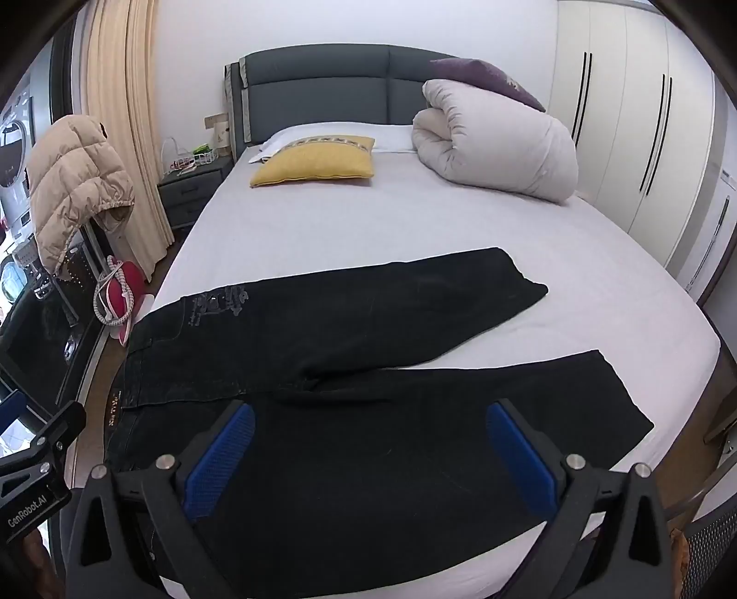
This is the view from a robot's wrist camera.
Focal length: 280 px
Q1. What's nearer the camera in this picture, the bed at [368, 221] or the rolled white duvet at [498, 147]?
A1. The bed.

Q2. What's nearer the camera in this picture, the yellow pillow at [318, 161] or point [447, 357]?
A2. Point [447, 357].

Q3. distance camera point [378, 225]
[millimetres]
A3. Approx. 643 millimetres.

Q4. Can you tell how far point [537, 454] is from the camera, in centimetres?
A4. Approx. 7.1 centimetres.

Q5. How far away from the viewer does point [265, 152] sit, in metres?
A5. Approx. 1.247 metres.

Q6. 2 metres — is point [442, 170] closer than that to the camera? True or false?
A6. True.

